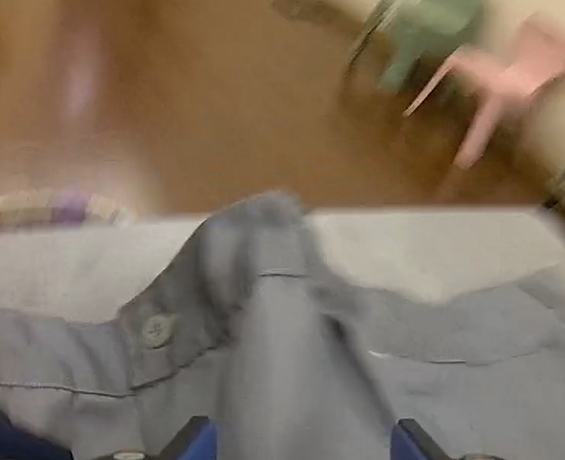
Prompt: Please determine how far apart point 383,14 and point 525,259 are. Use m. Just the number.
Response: 2.071

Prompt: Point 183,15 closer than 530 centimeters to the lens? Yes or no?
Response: Yes.

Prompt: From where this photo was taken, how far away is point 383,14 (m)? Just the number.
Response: 2.289

